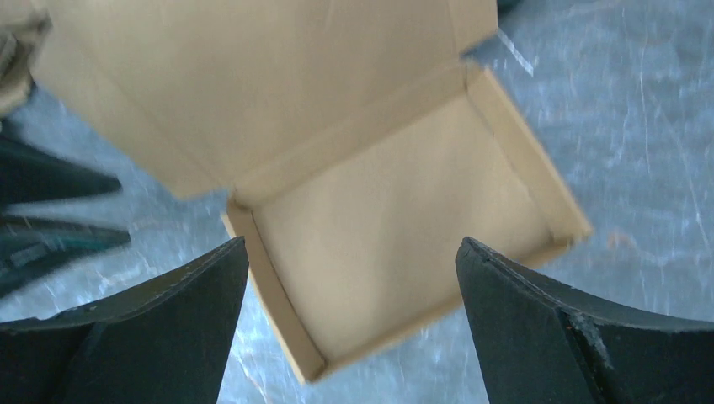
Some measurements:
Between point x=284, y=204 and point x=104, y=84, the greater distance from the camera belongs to point x=284, y=204.
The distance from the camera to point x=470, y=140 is 27.0 cm.
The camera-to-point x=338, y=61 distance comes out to 22.3 cm.
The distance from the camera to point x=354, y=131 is 28.1 cm.
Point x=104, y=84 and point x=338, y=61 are 12.8 cm apart.
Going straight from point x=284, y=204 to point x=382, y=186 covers 7.7 cm.
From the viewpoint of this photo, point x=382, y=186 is 27.4 cm away.
